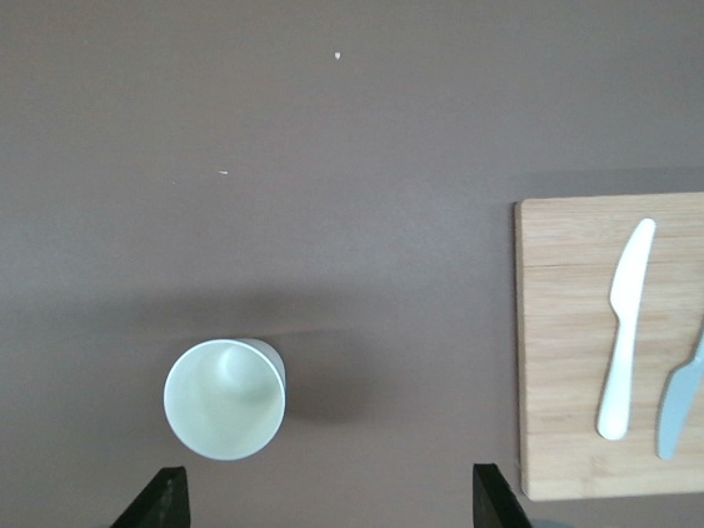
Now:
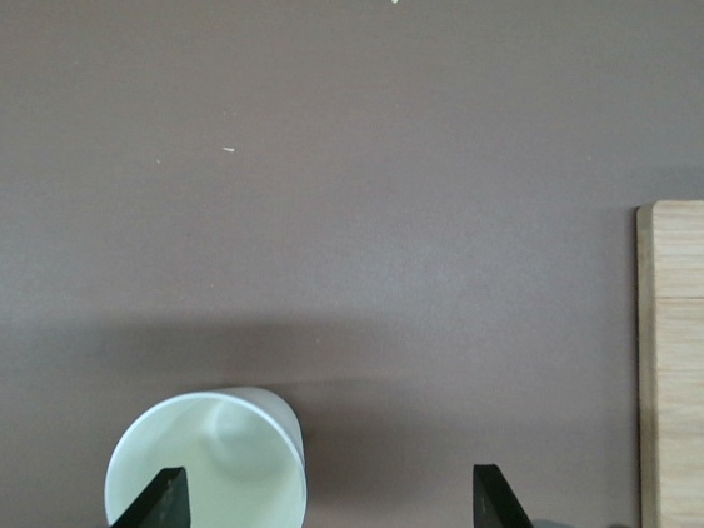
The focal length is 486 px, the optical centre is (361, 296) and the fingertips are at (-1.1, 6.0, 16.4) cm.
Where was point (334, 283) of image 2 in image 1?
[303, 264]
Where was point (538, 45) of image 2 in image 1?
[442, 88]
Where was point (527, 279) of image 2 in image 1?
[438, 256]
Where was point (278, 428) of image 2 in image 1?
[269, 364]
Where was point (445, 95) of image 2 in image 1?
[377, 126]
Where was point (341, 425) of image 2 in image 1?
[312, 361]
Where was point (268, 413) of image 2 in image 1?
[263, 354]
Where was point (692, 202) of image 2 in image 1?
[548, 199]
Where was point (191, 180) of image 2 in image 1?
[198, 195]
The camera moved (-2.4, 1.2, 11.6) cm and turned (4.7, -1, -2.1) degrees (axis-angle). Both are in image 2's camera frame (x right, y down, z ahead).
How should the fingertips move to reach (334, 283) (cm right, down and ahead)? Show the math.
In image 1: (303, 264)
Lens distortion: small
With the camera's turn undone = (303, 264) rotated by (-4.7, 1, 2.1) degrees = (312, 302)
Disparity in x = 312 - 334 = -22 px
Pixels from centre = 312 - 361 = -49 px
Depth = (focal length · move right - pixels from centre · move ahead) / disparity = (486 · (-2.4) - (-49) · 11.6) / (-22) = (-1166.4 - (-568.4)) / (-22) = -598 / (-22) = 27.2 cm
Right of the camera = (x - centre x) · depth / focal length = (334 - 361) · 27.2 / 486 = -1.5 cm
Down from the camera = (y - centre y) · depth / focal length = (283 - 296) · 27.2 / 486 = -0.7 cm
Offset = (right, down, depth) - fingertips = (-1.5, -0.7, 27.2) - (-1.1, 6.0, 16.4) = (-0.4, -6.7, 10.8) cm
If I closed now, would that point be between the fingertips? no
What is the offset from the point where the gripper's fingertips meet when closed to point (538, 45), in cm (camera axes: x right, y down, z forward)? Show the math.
In image 1: (442, 88)
Lens distortion: small
With the camera's turn undone = (442, 88) rotated by (-4.7, 1, 2.1) degrees = (455, 136)
Disparity in y = 136 - 45 = 91 px
Pixels from centre = 136 - 296 = -160 px
Depth = (focal length · move down - pixels from centre · move ahead) / disparity = (486 · 1.2 - (-160) · 11.6) / 91 = (583.2 - (-1856)) / 91 = 2439.2 / 91 = 26.8 cm
Right of the camera ≈ 9.9 cm
Down from the camera ≈ -14.0 cm
Offset = (right, down, depth) - fingertips = (9.9, -14.0, 26.8) - (-1.1, 6.0, 16.4) = (11.0, -20.0, 10.4) cm
If I closed now, would that point be between the fingertips? no
